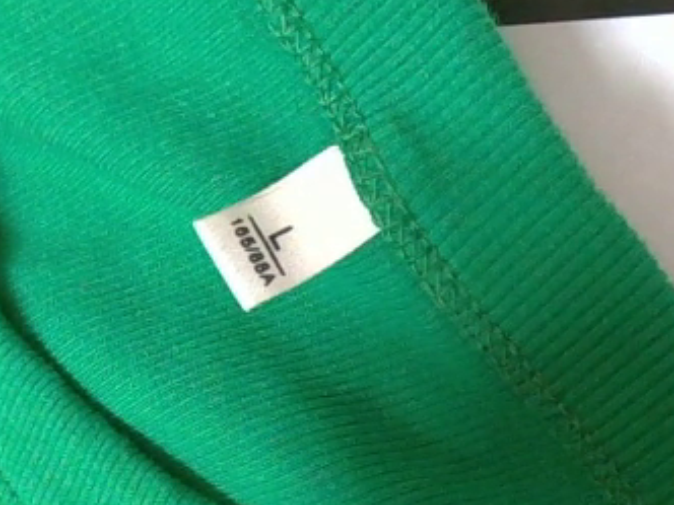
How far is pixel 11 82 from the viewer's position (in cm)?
13.3

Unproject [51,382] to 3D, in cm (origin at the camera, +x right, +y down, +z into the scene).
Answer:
(-4.2, 2.0, 12.4)

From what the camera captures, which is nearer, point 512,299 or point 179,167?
point 512,299

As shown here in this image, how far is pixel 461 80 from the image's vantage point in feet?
0.309

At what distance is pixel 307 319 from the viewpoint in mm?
110

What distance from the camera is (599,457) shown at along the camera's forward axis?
86mm

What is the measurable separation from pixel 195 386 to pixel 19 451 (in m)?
0.031

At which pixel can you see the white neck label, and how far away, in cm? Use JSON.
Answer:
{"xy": [287, 228], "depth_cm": 11.1}

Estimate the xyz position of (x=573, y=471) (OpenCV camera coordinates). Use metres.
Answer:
(0.027, 0.025, 0.088)

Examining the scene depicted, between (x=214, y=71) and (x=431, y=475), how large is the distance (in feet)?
0.208

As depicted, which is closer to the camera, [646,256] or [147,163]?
[646,256]

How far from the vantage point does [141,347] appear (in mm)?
120

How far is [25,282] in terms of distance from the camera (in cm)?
13.1

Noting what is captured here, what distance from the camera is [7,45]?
0.134m

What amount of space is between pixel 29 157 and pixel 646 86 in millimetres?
93

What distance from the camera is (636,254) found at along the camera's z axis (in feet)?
0.292

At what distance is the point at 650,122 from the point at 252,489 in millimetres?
70
